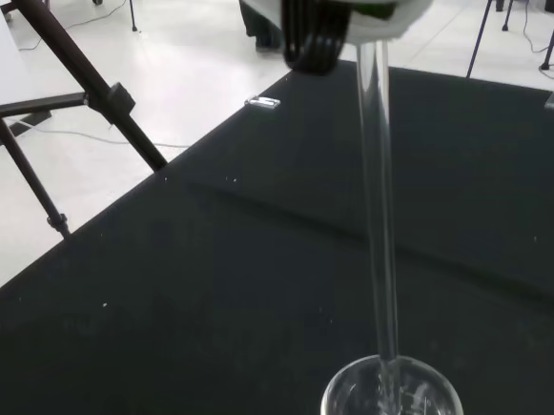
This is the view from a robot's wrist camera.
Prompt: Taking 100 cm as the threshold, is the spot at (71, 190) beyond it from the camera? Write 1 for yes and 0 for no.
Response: 1

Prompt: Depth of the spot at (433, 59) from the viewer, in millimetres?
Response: 2538 mm

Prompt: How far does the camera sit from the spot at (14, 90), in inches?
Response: 93.0 in

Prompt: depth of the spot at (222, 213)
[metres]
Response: 0.585 m

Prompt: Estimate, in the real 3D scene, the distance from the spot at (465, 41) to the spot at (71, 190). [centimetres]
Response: 181.7 cm

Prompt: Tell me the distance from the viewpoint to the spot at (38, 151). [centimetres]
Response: 220.2 cm

